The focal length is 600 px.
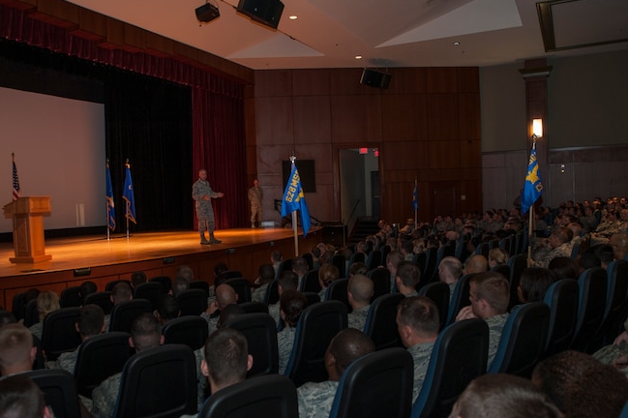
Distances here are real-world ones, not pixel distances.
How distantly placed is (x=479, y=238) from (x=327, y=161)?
29.1 ft

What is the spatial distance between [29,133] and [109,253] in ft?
15.1

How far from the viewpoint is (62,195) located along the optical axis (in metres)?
14.2

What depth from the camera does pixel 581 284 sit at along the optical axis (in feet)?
13.2

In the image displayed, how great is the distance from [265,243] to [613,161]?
11.2 meters

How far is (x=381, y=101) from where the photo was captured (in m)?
18.4

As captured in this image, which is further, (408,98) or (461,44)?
(408,98)

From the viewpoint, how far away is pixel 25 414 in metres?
1.71

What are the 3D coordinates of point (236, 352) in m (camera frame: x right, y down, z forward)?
(-0.31, 0.57, 2.35)

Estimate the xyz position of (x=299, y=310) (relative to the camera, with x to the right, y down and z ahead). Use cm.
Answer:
(-10, 68, 403)

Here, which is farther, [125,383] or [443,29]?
[443,29]

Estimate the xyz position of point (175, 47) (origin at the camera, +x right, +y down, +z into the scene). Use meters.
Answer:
(-3.21, -3.74, 13.79)

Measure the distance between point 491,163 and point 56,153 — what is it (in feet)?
41.7

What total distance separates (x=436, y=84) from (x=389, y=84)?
1.57 m

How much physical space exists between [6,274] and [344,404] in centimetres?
701

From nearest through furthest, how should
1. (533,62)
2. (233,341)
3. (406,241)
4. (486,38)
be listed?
(233,341), (406,241), (486,38), (533,62)

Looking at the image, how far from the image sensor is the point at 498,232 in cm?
971

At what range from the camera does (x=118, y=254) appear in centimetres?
1003

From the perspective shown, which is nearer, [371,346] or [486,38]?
[371,346]

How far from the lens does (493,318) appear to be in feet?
11.6

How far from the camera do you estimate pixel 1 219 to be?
505 inches

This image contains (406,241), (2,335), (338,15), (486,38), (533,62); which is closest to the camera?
(2,335)

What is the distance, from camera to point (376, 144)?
60.5 feet
